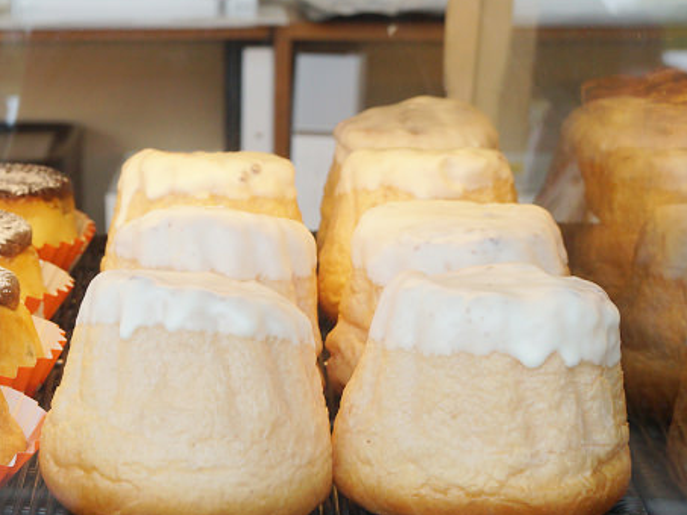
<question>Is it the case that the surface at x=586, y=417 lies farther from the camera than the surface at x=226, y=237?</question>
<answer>No</answer>
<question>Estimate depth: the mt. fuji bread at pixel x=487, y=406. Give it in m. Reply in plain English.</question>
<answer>The camera's distance to the mt. fuji bread at pixel x=487, y=406 comes out to 0.576 m.</answer>
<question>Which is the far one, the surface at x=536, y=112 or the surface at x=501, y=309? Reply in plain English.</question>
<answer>When the surface at x=536, y=112 and the surface at x=501, y=309 are compared by camera distance, the farther is the surface at x=536, y=112.</answer>
